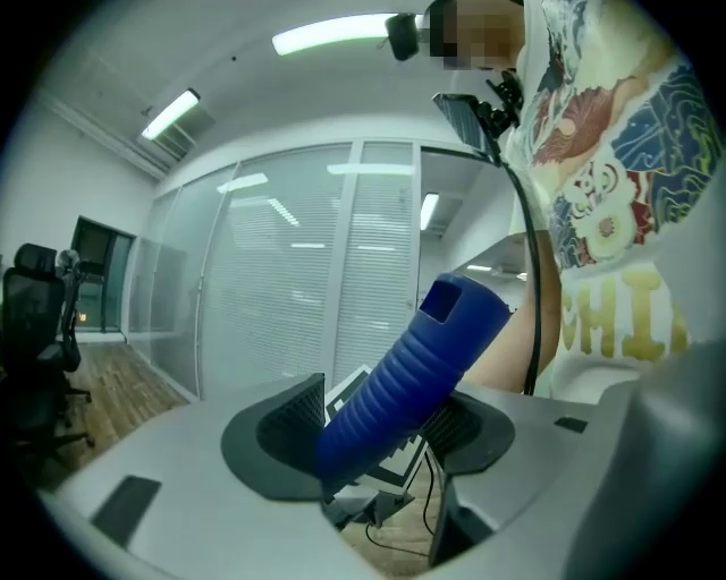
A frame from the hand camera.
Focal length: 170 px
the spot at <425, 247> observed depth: 482 centimeters
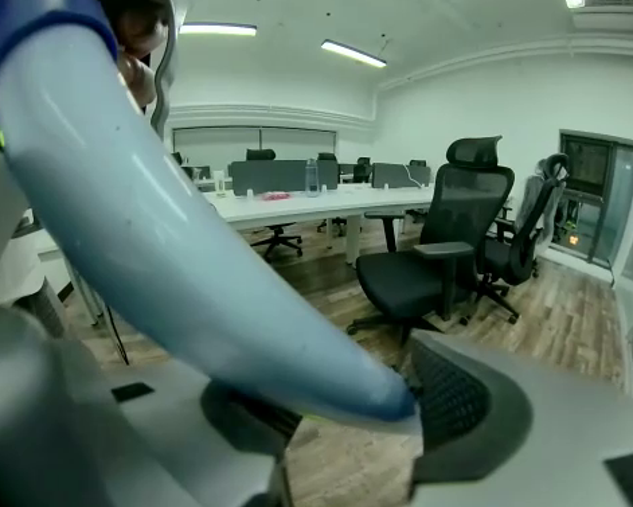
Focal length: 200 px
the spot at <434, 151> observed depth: 309 centimeters
